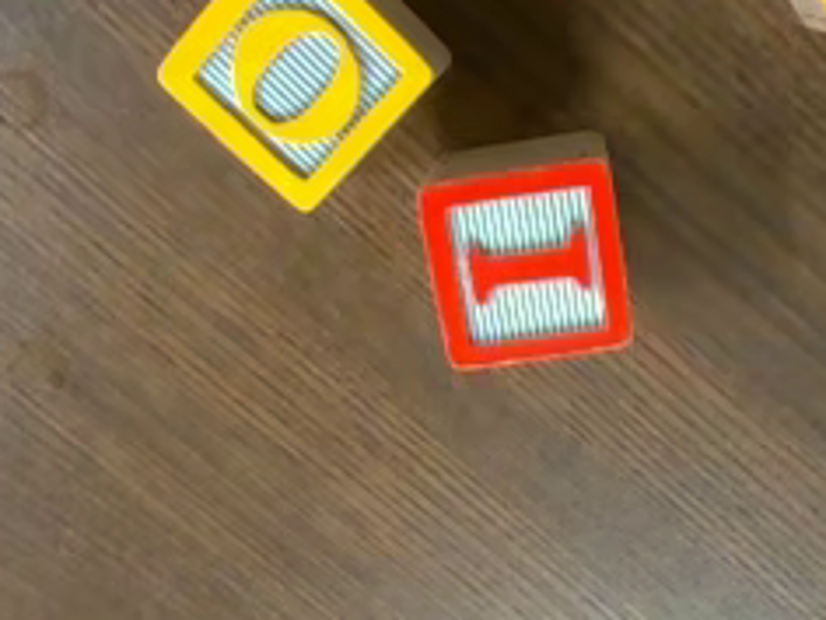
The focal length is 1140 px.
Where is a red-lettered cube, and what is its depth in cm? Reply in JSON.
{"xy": [519, 197], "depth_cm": 17.1}
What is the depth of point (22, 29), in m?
0.195
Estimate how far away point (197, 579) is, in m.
0.234
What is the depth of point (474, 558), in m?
0.228
